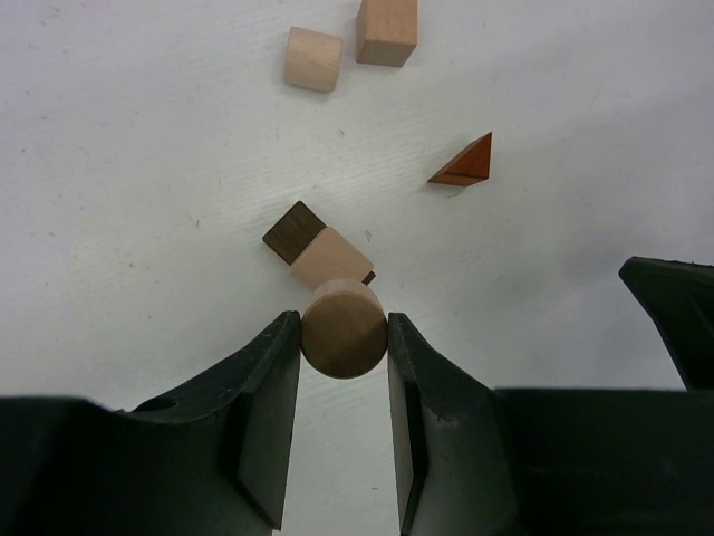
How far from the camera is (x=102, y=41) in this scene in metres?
0.240

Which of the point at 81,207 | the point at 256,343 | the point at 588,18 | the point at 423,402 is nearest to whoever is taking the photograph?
the point at 423,402

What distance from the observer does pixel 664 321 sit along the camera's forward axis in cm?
20.5

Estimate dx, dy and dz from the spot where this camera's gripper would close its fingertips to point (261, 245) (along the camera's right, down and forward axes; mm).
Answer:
(-53, -40, 112)

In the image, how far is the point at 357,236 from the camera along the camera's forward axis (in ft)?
0.893

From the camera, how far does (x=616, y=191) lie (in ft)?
1.061

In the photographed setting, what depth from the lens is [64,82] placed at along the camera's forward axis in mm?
237

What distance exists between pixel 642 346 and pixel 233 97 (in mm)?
337

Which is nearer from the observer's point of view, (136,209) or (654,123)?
(136,209)

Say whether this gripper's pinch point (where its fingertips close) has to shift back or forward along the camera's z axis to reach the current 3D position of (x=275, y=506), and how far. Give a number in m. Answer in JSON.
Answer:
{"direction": "back", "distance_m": 0.035}

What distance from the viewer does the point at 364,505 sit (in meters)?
0.278

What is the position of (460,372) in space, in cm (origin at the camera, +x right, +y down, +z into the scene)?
(2.0, 2.1, 9.1)

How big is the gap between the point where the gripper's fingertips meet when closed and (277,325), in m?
0.025

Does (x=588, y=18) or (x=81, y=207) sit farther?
(x=588, y=18)

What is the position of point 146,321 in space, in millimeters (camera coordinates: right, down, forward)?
(-125, 28, 249)

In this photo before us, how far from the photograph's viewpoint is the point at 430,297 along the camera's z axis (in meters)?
0.287

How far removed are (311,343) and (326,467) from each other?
16.4 centimetres

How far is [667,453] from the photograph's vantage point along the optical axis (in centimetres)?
2.9

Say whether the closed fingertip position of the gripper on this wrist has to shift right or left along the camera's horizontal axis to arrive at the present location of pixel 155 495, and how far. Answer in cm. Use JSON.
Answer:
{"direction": "left", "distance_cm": 2.0}

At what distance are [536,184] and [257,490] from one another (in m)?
0.277

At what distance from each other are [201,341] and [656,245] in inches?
13.19

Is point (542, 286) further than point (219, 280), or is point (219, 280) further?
point (542, 286)

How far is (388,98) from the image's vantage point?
0.894 feet

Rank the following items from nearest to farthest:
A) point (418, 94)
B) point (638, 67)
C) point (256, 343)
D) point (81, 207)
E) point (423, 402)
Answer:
point (423, 402) → point (256, 343) → point (81, 207) → point (418, 94) → point (638, 67)

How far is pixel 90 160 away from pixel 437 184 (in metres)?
0.205

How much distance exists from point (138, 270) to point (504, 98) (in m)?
0.254

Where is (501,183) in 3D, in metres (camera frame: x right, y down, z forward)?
(0.093, -0.059, 0.293)
